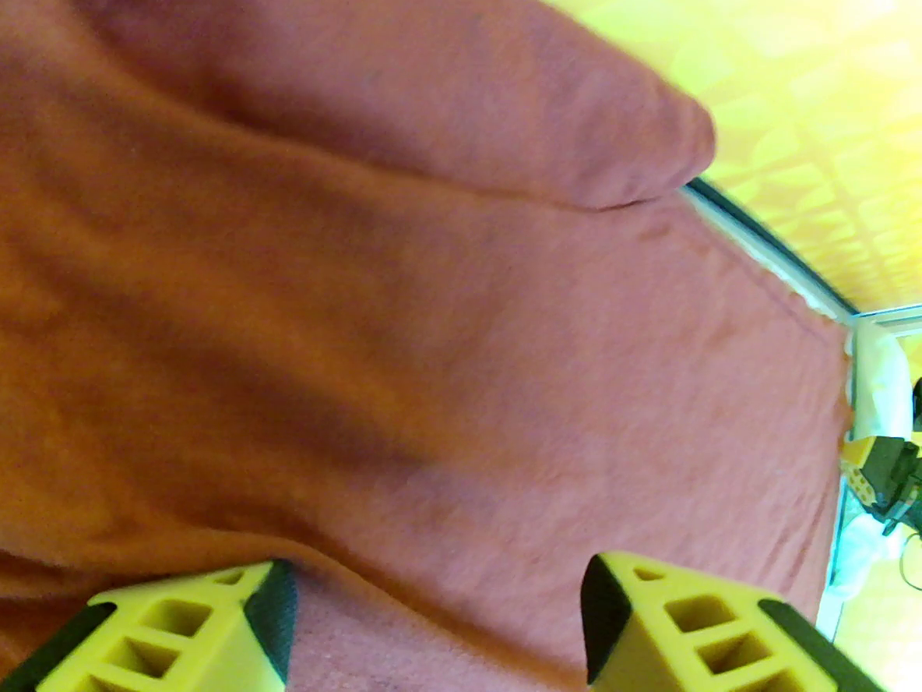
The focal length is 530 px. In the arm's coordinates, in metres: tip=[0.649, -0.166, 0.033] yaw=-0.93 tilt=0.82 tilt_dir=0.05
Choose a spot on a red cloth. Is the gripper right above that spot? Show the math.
Red cloth: pixel (360, 283)
Going straight down, the gripper lands at: (354, 531)
Error right in the image ≈ 0.001 m
Error up in the image ≈ 0.054 m
Image right, in the arm's axes = (cos(yaw), sin(yaw)) = (cos(-0.93), sin(-0.93)) = (0.598, -0.802)
Image up, in the arm's axes = (-sin(yaw), cos(yaw)) = (0.802, 0.598)
Move = error right × image right + error up × image up = 0.001 × (0.598, -0.802) + 0.054 × (0.802, 0.598) = (0.044, 0.031) m
New position = tip + move = (0.649, -0.166) + (0.044, 0.031) = (0.693, -0.135) m
Length of the move = √(0.044² + 0.031²) = 0.054 m
Lined up (within 0.02 m)? 0.054 ≥ 0.02, so no
